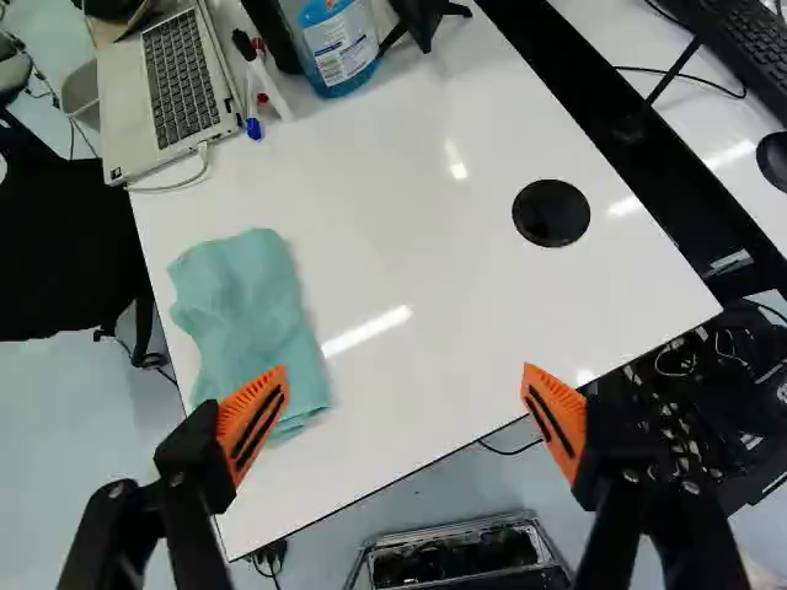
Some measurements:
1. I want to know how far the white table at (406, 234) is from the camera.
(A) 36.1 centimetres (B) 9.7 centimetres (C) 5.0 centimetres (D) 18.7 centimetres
A
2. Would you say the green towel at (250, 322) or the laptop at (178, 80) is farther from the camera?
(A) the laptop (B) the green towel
A
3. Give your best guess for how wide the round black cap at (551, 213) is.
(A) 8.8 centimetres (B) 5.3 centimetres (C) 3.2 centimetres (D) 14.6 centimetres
A
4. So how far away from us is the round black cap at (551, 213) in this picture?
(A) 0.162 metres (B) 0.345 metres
B
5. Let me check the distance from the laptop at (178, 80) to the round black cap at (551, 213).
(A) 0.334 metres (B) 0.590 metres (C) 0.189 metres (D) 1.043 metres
B
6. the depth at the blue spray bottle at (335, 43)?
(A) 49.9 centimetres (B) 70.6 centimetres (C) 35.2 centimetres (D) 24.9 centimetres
C
